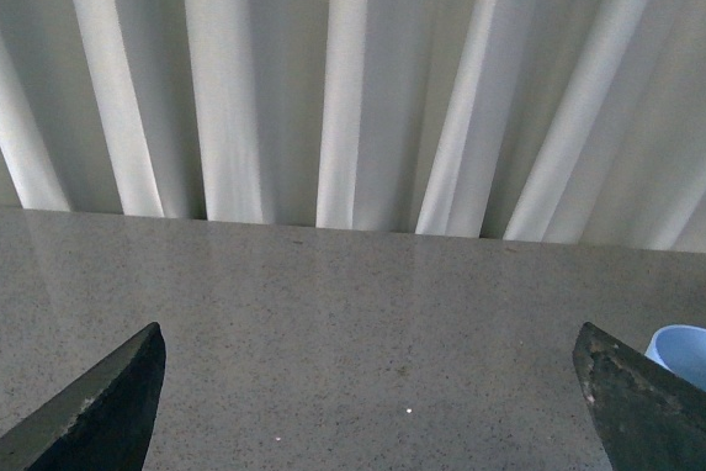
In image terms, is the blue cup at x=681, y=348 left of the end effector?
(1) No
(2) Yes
1
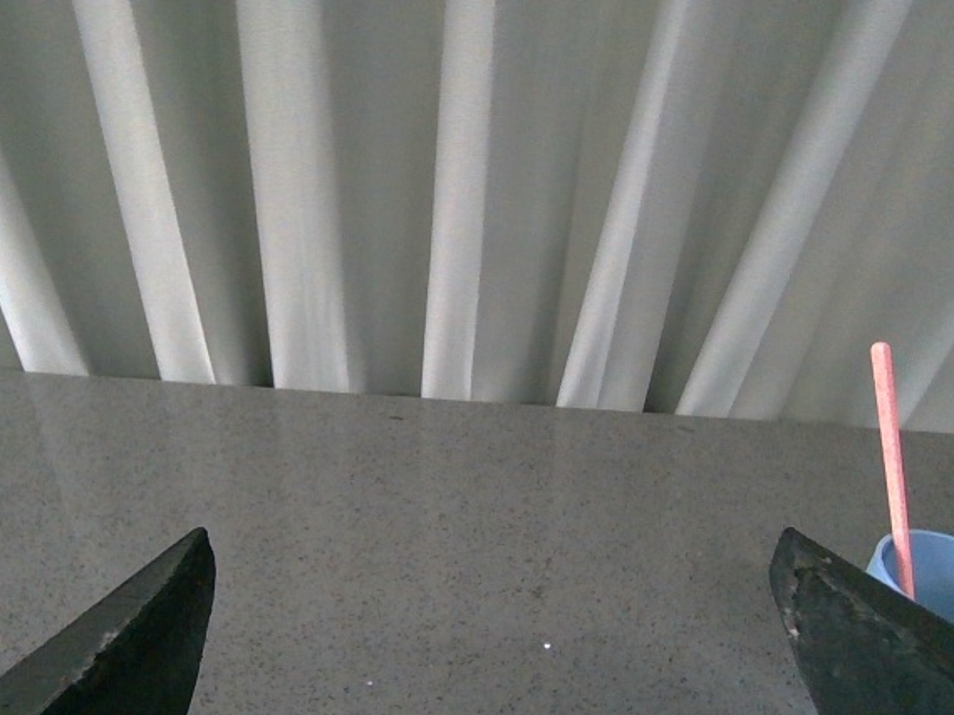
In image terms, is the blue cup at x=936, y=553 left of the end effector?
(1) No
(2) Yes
1
